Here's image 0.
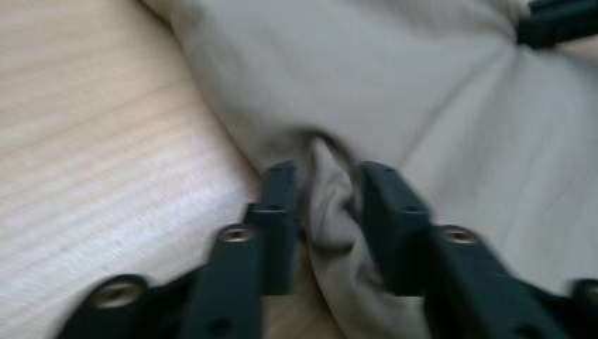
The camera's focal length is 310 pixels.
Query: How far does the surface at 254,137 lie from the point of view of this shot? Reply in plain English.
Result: About 10.7 cm.
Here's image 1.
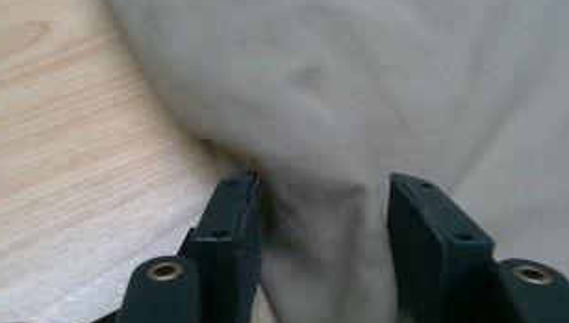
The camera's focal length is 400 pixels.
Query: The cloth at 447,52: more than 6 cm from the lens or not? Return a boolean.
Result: True
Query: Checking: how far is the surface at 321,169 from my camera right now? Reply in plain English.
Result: The depth is 9.5 cm.
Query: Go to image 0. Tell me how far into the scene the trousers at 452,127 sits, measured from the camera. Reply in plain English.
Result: 13.8 cm or so.
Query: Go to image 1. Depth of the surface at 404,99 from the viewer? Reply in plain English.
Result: The camera is 12.2 cm from the surface at 404,99.
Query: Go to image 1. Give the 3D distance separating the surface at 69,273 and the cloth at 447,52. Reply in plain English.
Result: Around 13.5 cm, point to point.
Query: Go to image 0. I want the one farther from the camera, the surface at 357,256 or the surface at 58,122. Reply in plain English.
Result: That's the surface at 58,122.
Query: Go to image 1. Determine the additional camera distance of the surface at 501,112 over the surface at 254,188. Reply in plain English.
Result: It's 3.5 cm farther away.
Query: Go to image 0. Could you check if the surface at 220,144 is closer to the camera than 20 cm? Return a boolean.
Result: True
